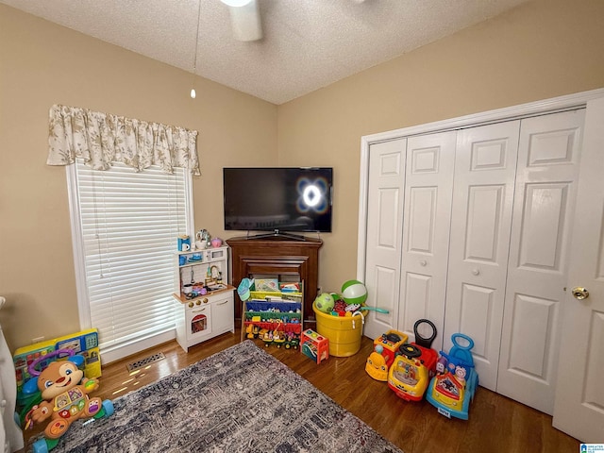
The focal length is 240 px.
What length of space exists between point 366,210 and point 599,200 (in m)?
1.49

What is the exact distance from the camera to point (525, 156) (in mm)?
1587

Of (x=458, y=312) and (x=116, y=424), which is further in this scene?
(x=458, y=312)

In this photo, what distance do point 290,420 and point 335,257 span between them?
152cm

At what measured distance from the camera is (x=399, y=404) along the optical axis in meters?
1.71

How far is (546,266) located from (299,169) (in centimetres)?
214

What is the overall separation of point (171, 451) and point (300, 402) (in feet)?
2.69

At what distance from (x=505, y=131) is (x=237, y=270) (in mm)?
2598

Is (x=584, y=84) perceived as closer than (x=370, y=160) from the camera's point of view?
Yes

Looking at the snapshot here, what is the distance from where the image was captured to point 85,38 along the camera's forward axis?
183 centimetres

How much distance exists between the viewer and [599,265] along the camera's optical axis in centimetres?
134

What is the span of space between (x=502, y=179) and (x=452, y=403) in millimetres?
1572

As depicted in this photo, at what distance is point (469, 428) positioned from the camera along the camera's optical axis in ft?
4.97

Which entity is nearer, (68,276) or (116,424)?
(116,424)

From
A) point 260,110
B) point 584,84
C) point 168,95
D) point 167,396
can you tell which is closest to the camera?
point 584,84

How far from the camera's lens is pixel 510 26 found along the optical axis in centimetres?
157

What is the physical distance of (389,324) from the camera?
7.77 ft

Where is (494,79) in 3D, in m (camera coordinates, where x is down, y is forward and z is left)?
(-1.03, 1.65, -1.35)

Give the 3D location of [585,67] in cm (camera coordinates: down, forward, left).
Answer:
(-92, 137, -164)

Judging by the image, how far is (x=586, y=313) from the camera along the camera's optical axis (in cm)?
138

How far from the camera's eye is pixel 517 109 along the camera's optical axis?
1563 millimetres

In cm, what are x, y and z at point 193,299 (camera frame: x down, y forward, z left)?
(72, 230, 106)

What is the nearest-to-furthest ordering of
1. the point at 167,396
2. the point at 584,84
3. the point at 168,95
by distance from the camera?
1. the point at 584,84
2. the point at 167,396
3. the point at 168,95
